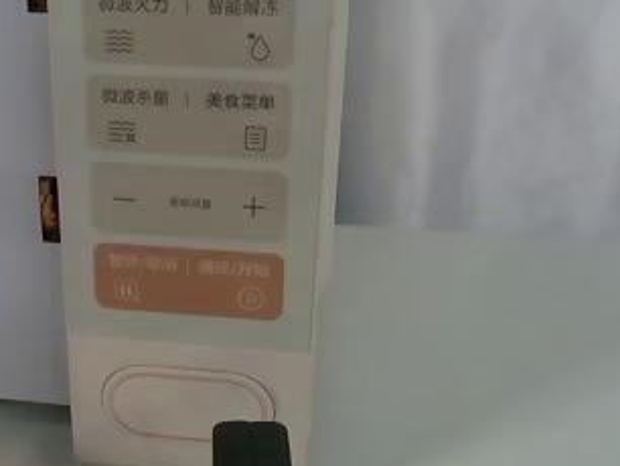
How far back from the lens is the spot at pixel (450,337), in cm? 39.5 centimetres
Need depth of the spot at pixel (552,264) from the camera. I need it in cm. 47.2 centimetres
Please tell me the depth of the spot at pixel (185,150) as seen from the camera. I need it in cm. 23.1 centimetres
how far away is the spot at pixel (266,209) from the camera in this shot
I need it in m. 0.239 metres
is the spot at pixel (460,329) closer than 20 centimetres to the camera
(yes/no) no
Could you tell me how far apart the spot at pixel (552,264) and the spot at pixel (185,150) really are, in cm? 29.8 centimetres
